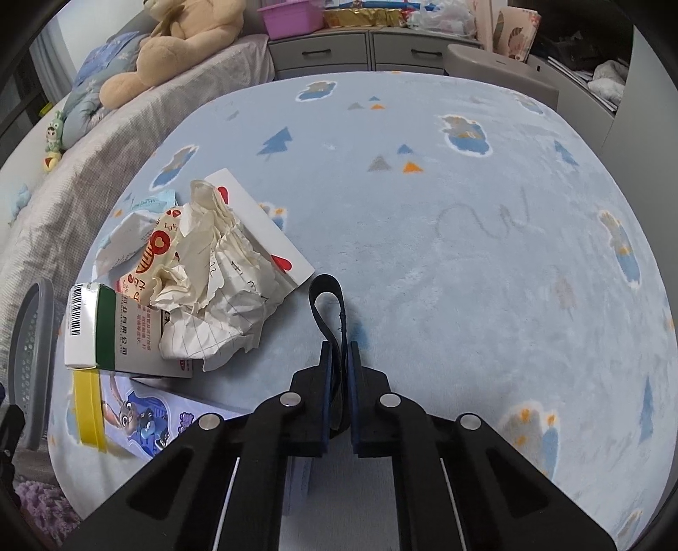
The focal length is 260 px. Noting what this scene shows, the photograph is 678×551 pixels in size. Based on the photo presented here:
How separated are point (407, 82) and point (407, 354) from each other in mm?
395

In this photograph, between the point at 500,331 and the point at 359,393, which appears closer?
the point at 359,393

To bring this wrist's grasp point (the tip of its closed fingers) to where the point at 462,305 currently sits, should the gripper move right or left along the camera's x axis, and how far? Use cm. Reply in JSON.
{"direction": "right", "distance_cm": 6.9}

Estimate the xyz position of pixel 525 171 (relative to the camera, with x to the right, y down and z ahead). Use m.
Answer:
(0.180, -0.108, 0.186)

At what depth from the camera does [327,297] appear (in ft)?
0.493

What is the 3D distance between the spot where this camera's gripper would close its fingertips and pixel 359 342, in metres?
0.012

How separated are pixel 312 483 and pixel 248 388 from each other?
2.45 inches

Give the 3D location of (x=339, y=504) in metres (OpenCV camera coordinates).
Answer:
(0.000, 0.110, 0.095)

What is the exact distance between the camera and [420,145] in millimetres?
212

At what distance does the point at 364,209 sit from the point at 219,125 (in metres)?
0.287

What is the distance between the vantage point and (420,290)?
0.477 feet

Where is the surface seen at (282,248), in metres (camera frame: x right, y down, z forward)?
(-0.032, -0.020, 0.143)

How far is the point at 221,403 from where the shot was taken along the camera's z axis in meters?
0.126

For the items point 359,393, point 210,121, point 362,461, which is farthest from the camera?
point 210,121

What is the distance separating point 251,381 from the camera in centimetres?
13.1

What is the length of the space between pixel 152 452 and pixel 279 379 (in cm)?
8.5

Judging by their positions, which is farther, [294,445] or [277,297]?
[277,297]

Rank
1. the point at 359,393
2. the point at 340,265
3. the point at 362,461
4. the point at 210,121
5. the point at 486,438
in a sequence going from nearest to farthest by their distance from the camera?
the point at 486,438, the point at 359,393, the point at 362,461, the point at 340,265, the point at 210,121

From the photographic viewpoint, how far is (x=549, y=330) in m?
0.121

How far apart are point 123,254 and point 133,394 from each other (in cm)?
14.4

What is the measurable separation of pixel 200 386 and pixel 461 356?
0.150 meters

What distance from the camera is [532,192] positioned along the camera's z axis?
17.4cm

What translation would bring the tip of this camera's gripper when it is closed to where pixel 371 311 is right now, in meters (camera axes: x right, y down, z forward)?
(0.017, -0.021, 0.014)

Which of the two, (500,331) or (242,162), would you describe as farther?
(242,162)

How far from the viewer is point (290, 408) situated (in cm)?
7.2

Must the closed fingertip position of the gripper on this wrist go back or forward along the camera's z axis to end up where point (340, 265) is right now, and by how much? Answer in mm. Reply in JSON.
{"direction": "forward", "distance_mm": 30}

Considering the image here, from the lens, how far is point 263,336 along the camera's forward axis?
0.143 metres
